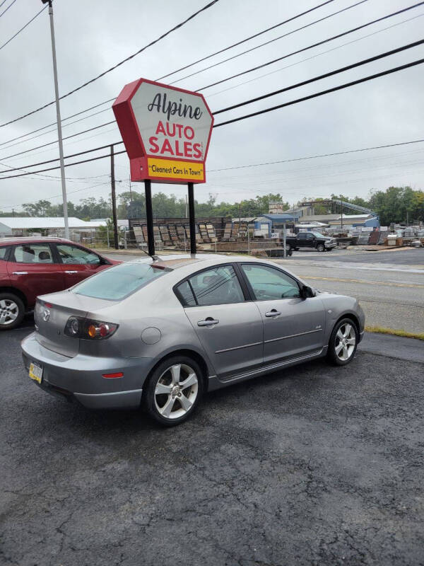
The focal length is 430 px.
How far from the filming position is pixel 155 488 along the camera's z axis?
113 inches

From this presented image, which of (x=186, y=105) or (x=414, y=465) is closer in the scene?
(x=414, y=465)

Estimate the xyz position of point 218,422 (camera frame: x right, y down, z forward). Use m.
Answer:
(0.06, 1.25, 3.83)

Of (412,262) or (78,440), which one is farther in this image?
(412,262)

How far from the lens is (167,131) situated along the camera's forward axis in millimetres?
8836

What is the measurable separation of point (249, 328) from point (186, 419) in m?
1.05

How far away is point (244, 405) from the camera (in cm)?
419

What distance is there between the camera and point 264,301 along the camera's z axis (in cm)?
445

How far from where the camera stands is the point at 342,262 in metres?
24.6

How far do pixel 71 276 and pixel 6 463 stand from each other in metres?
5.25

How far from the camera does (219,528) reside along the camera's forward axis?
2.48m

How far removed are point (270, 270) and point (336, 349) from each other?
133 centimetres

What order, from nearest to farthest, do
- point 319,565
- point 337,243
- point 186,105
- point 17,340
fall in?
point 319,565 < point 17,340 < point 186,105 < point 337,243

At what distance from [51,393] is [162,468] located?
1169mm

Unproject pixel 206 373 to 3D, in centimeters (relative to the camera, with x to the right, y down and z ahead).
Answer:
(-5, 83, 394)

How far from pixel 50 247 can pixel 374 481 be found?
689 centimetres

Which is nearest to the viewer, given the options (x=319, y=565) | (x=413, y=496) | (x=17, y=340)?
(x=319, y=565)

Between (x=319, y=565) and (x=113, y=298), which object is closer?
(x=319, y=565)

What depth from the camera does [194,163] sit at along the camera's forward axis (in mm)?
9516

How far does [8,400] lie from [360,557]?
3638 millimetres

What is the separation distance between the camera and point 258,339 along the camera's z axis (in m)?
4.29

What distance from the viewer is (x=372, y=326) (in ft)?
24.5

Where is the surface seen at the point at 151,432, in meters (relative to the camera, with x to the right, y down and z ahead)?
(-0.52, 1.28, 3.67)
